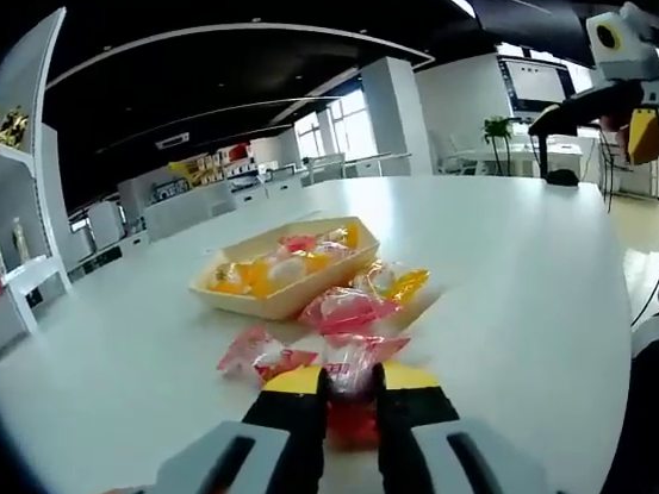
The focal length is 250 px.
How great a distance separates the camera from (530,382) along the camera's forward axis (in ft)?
0.270

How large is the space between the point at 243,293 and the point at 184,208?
0.968m

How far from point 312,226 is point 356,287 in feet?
0.592

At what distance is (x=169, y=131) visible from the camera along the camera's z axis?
4.596 meters

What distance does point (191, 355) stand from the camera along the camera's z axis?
6.79 inches

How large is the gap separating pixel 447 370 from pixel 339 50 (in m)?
4.378

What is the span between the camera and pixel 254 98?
4.350 meters

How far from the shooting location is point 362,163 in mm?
3061

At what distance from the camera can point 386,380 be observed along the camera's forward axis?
8.1cm

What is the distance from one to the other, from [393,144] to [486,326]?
13.890ft

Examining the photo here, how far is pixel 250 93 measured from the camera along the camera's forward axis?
13.351 feet

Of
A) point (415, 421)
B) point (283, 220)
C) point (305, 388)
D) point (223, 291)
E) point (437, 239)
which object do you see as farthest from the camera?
point (283, 220)

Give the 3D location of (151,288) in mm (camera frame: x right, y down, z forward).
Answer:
(-304, 72, 347)

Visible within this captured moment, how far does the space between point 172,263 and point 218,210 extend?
2.155 ft

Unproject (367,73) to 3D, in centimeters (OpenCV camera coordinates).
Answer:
(62.1, -313.3, 371.3)

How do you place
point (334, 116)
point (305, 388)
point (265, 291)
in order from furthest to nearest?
point (334, 116)
point (265, 291)
point (305, 388)

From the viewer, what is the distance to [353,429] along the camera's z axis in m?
0.085

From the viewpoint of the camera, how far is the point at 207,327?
209 millimetres

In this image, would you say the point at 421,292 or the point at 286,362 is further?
the point at 421,292

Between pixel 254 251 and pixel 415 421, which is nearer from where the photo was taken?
pixel 415 421

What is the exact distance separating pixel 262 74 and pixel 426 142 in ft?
10.082

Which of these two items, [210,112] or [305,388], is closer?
[305,388]

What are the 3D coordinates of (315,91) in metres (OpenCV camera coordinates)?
(-0.376, -3.370, 4.707)
